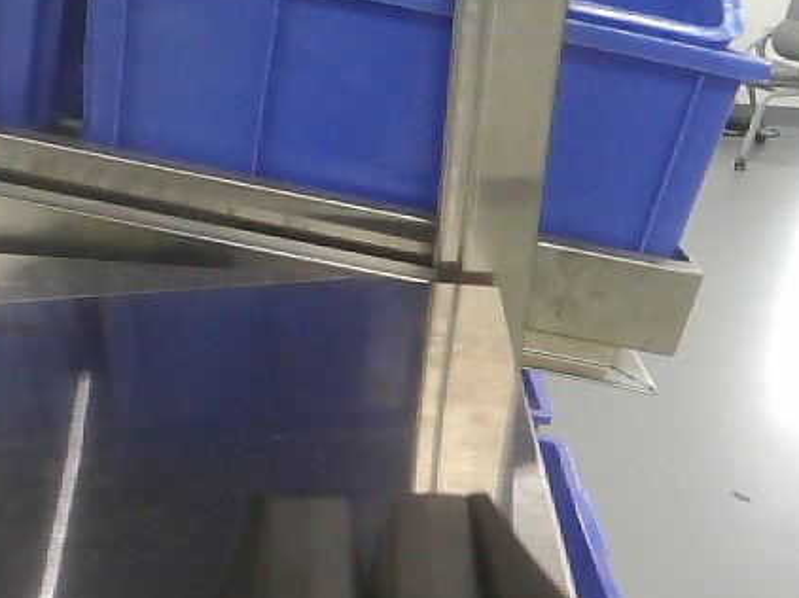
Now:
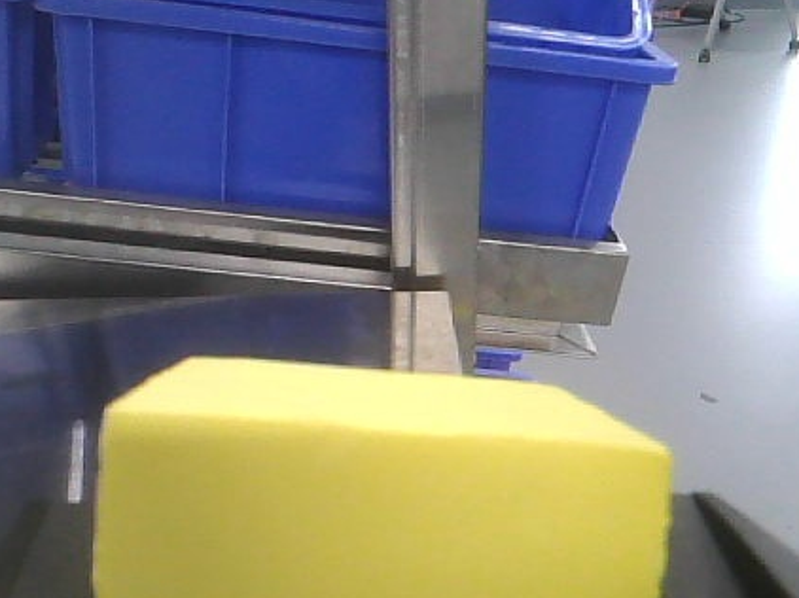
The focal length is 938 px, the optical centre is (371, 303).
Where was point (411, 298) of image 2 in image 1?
[456, 290]
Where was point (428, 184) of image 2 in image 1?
[487, 162]
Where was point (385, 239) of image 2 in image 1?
[429, 233]
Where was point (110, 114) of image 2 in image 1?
[140, 66]
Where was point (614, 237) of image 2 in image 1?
[685, 257]
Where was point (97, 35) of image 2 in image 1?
out of view
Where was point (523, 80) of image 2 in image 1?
[600, 64]
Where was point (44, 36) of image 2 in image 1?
out of view
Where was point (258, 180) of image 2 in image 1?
[293, 155]
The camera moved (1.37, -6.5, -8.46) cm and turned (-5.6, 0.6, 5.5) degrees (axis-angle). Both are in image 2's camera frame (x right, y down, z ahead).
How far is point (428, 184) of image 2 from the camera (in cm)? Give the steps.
Same point in image 1: (487, 162)
Lens distortion: small
Without the rotation = (487, 162) rotated by (5.6, -0.6, -5.5) degrees = (461, 57)
Shift in y = 57 - 184 = -127 px
Pixels from centre = 57 - 303 = -246 px
Depth = (focal length · move down - pixels from centre · move ahead) / shift = (938 · (-6.5) - (-246) · (-8.46)) / (-127) = (-6097 - 2081.16) / (-127) = -8178.16 / (-127) = 64.4 cm
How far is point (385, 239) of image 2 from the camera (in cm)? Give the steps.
Same point in image 1: (429, 233)
Lens distortion: small
Without the rotation = (429, 233) rotated by (5.6, -0.6, -5.5) degrees = (408, 135)
Shift in y = 135 - 239 = -104 px
Pixels from centre = 135 - 303 = -168 px
Depth = (focal length · move down - pixels from centre · move ahead) / shift = (938 · (-6.5) - (-168) · (-8.46)) / (-104) = (-6097 - 1421.28) / (-104) = -7518.28 / (-104) = 72.3 cm
